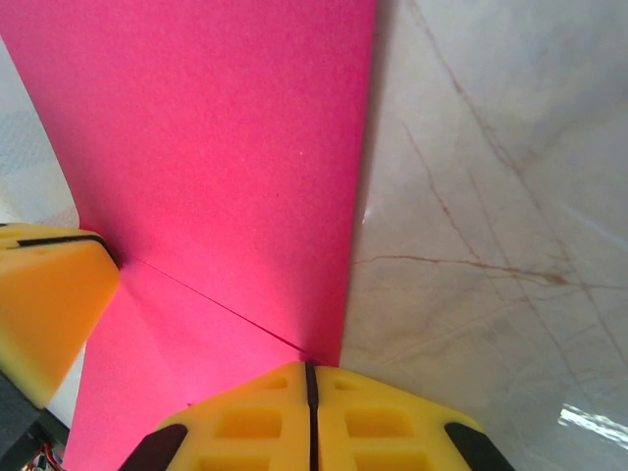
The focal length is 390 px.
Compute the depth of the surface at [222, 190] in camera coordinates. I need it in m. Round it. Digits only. 0.08
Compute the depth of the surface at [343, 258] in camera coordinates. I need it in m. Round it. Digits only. 0.07
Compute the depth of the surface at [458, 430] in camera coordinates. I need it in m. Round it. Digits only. 0.06
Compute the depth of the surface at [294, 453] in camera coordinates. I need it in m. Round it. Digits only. 0.06
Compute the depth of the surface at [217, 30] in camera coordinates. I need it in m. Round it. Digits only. 0.06
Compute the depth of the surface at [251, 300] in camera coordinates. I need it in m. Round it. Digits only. 0.09
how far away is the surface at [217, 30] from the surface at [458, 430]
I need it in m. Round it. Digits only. 0.07
